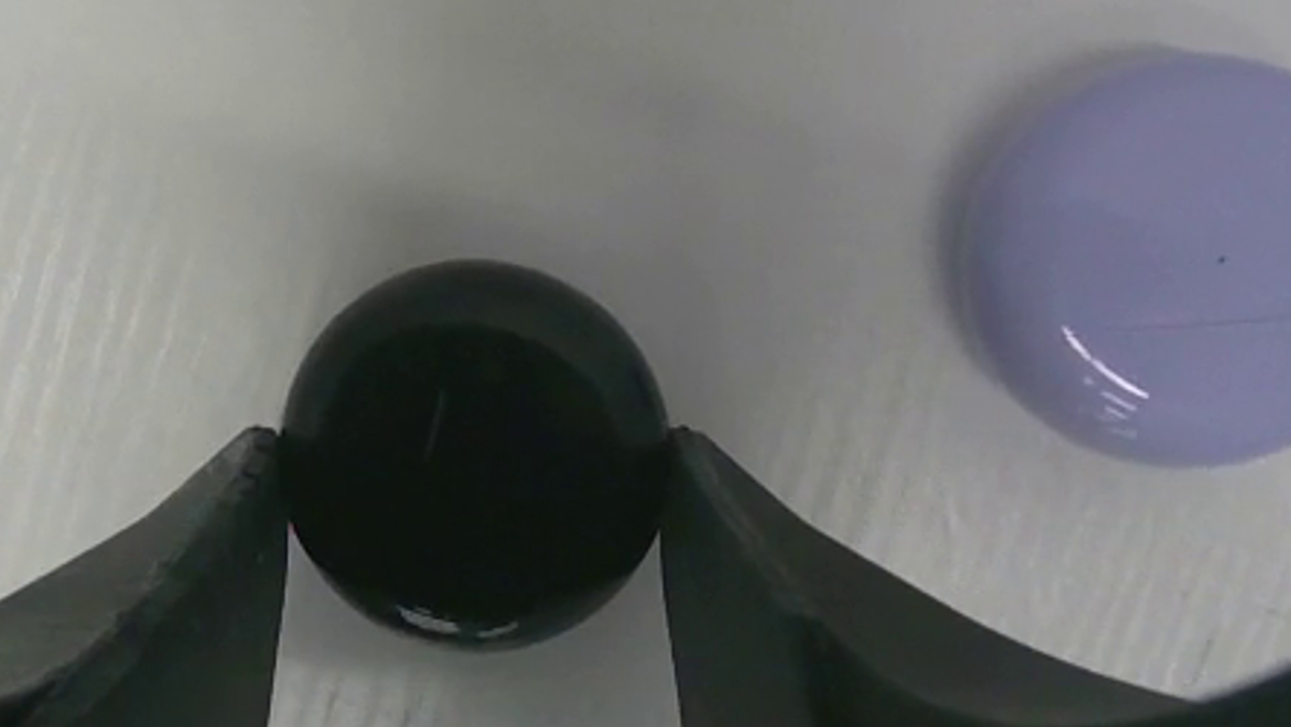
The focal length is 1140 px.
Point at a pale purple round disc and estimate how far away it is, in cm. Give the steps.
Position in the image: (1193, 234)
Edge pixels: (1189, 56), (1189, 463)
Apparent size = 463 - 56 = 407 px
Physical size ≈ 4.9 cm
Depth = focal length × physical size / apparent size = 1140 × 4.9 / 407 = 13.7 cm
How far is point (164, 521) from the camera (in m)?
0.109
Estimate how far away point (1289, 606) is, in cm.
14.8
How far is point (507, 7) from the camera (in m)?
0.150
